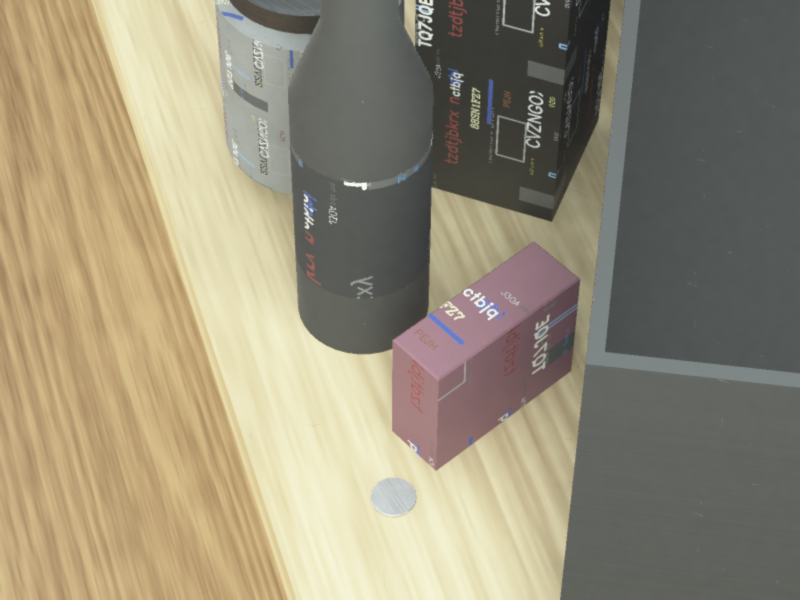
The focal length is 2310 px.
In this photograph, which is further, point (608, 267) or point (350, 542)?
point (350, 542)

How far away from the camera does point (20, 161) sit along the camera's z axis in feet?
6.62

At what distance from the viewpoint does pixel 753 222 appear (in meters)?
1.09

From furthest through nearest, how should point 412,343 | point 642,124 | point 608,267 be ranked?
point 642,124 > point 412,343 > point 608,267

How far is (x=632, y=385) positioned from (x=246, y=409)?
29.4 centimetres

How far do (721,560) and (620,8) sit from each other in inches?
16.59

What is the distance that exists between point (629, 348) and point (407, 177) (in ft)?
0.48

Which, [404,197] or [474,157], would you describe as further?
[474,157]

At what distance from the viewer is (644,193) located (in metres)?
1.10

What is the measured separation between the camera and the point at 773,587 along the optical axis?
33.34 inches

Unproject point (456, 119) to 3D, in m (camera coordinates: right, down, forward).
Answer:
(0.026, -0.083, 1.061)

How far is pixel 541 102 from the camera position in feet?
3.38

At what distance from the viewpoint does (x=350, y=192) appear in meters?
0.96

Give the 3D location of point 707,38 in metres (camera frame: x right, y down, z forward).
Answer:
(0.155, -0.132, 1.164)

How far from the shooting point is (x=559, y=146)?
1.05m

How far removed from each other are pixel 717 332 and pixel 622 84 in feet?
0.77

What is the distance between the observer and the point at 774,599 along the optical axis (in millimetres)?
853

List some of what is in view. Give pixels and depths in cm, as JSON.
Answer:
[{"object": "box", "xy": [483, 355], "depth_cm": 96.3}]
